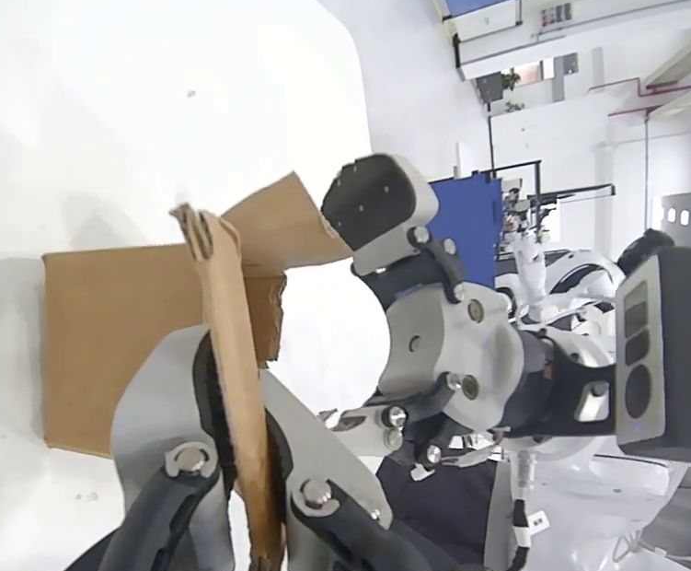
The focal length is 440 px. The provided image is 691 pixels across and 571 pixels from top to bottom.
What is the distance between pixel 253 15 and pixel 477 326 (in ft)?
1.10

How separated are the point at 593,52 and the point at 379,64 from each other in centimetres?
468.4

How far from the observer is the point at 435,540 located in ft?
3.12

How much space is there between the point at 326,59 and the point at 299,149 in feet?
0.51

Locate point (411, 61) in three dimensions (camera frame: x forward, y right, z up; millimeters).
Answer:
(4559, 580, 2021)

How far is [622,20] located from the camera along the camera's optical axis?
18.998 feet

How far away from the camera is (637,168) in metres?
6.52

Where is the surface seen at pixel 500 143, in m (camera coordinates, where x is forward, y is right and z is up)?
(7.216, 2.204, 2.006)

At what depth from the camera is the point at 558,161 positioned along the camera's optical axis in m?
6.88

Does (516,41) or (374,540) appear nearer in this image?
(374,540)

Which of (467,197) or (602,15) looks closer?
(467,197)

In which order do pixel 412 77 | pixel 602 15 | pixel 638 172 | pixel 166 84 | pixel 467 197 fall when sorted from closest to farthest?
pixel 166 84
pixel 467 197
pixel 412 77
pixel 602 15
pixel 638 172

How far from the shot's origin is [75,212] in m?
0.20

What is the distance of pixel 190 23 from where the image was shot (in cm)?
31.7

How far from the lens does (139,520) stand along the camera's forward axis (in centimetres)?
6.5

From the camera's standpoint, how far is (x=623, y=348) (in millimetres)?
173

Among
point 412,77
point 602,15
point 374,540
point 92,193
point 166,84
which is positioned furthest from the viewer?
point 602,15

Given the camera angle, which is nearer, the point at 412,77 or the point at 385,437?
the point at 385,437

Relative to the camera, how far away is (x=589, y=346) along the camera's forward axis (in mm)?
258

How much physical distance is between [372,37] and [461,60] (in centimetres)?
397.6

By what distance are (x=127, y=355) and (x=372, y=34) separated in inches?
145.22

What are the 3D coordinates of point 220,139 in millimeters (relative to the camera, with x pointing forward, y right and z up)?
(337, -92, 107)

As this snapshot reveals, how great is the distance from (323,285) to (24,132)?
0.34m
